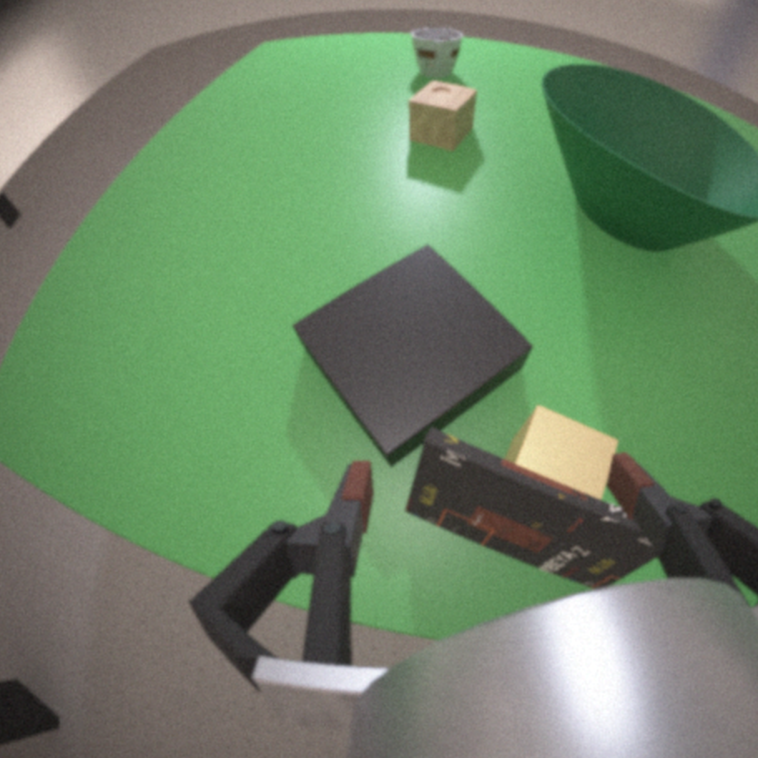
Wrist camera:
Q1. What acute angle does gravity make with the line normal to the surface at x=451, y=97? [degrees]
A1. 3°

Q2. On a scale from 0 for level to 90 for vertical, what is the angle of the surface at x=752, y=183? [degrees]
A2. 65°

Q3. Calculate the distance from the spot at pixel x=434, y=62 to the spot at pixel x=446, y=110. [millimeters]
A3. 200mm

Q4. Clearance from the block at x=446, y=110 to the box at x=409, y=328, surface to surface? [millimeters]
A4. 176mm

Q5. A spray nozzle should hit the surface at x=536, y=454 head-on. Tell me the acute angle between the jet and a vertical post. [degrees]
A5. 0°

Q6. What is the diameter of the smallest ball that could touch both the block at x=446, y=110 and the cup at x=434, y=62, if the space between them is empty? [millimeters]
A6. 122mm

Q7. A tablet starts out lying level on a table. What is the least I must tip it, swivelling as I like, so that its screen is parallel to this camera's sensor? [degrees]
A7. 25°

